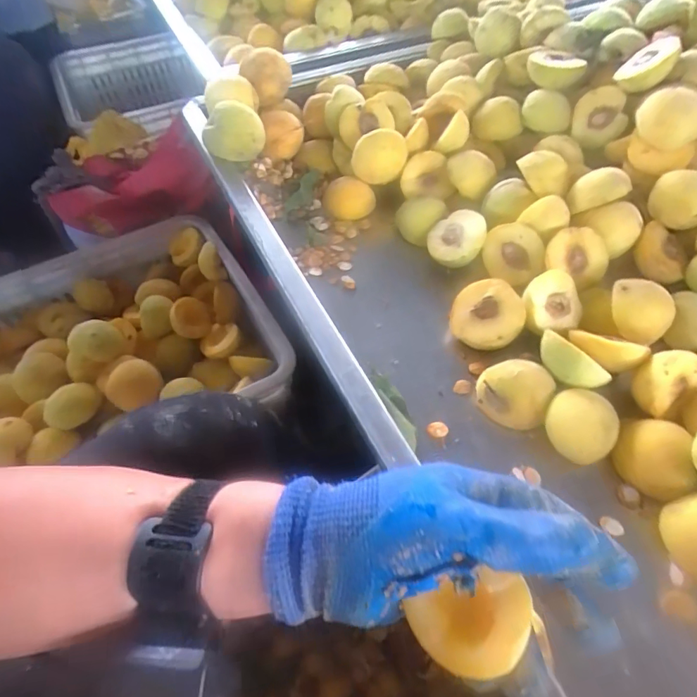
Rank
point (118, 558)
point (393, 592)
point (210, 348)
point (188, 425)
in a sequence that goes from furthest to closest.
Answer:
point (210, 348) → point (188, 425) → point (118, 558) → point (393, 592)

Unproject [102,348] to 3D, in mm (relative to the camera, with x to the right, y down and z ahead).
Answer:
(-315, -1, 624)

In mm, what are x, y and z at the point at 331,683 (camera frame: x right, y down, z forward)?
(-19, 384, 555)

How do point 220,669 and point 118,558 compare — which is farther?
point 220,669

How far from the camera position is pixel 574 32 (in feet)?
1.83

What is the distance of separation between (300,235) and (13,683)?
0.42 metres

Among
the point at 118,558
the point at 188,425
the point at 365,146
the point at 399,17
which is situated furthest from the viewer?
the point at 399,17

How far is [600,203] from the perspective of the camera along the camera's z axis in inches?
17.82

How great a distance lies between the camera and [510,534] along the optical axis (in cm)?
20.5

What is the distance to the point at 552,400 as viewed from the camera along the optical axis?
1.228ft

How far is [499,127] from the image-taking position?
1.818 feet

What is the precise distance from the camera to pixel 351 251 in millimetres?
507

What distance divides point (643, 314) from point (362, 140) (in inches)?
13.07

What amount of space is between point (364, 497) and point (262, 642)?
449 millimetres

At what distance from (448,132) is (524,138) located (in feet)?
0.33

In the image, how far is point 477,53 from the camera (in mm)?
635

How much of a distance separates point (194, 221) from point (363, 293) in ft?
1.31

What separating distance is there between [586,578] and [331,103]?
0.52m

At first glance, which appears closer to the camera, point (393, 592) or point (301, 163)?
point (393, 592)

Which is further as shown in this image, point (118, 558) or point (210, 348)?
point (210, 348)

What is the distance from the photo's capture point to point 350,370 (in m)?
0.35

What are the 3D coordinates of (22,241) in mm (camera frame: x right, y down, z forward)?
(-612, -203, 919)

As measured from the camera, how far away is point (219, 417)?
32.0 centimetres
